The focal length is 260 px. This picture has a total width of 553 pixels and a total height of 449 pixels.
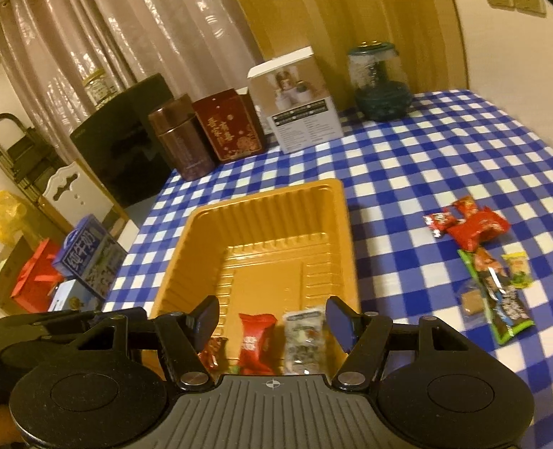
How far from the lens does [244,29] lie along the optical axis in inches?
43.99

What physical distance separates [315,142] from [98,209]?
4.330ft

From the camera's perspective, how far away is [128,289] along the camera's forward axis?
412 millimetres

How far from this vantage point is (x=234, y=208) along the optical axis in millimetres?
367

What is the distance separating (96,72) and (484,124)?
114.5cm

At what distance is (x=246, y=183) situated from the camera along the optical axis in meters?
0.521

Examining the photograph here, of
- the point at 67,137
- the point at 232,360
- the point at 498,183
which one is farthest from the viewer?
the point at 67,137

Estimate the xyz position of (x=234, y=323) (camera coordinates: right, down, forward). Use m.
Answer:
(-0.049, 0.117, 0.298)

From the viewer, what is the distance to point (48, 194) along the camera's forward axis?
981 mm

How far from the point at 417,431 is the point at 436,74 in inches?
29.38

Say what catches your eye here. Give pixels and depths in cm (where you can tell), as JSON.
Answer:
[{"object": "clear white-labelled packet", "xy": [302, 337]}, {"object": "long green packet", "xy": [499, 297], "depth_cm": 17.8}, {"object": "red packet", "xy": [255, 342], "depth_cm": 23.8}, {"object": "small dark red candy", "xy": [213, 351], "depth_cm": 26.5}]

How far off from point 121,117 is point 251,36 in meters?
0.864

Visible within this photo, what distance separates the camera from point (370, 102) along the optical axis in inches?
19.38

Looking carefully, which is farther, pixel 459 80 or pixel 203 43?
pixel 203 43

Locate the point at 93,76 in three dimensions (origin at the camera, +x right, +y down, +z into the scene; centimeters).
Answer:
(-64.0, -53.4, 67.2)

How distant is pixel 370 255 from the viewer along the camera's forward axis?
29.9 cm

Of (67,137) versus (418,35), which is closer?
(418,35)

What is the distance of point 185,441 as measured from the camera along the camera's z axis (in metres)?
0.035
